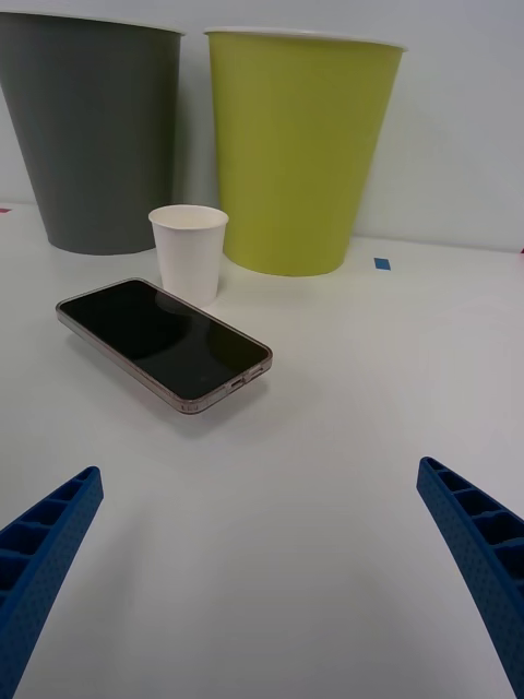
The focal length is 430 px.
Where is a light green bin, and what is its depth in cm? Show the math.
Location: (297, 137)
Endpoints: (288, 275), (306, 32)
Size in pixels = √((306 − 288)² + (275 − 32)²) = 244 px
Actual size ≈ 22.7 cm
Distance = focal length × actual size / size in pixels = 430 × 22.7 / 244 = 40.0 cm
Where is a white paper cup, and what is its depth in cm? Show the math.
Location: (188, 248)
Endpoints: (158, 249), (219, 259)
Size in pixels = √((219 − 158)² + (259 − 249)²) = 62 px
Actual size ≈ 5.6 cm
Distance = focal length × actual size / size in pixels = 430 × 5.6 / 62 = 38.8 cm
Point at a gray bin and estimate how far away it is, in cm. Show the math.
Location: (93, 125)
Endpoints: (76, 251), (91, 20)
Size in pixels = √((91 − 76)² + (251 − 20)²) = 231 px
Actual size ≈ 22.9 cm
Distance = focal length × actual size / size in pixels = 430 × 22.9 / 231 = 42.6 cm
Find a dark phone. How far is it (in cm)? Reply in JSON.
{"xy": [186, 357], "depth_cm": 28.2}
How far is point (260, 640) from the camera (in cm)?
17.8
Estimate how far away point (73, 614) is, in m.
0.181
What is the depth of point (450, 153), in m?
0.566
